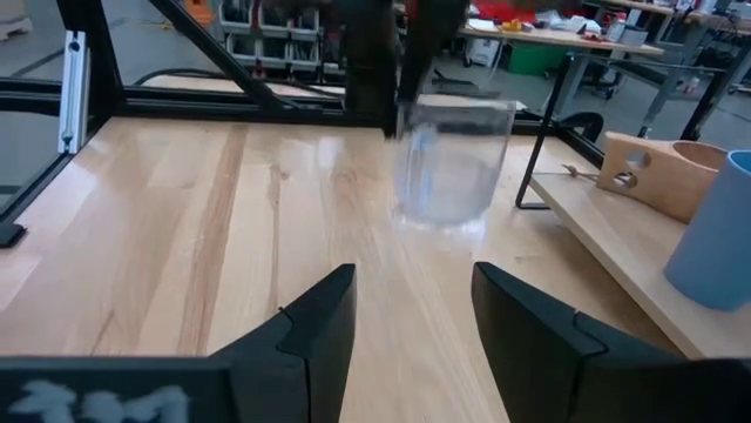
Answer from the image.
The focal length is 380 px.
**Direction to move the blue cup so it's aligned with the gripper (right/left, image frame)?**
left

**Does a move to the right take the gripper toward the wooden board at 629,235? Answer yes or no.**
yes

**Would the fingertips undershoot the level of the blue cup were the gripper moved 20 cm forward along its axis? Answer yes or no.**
no

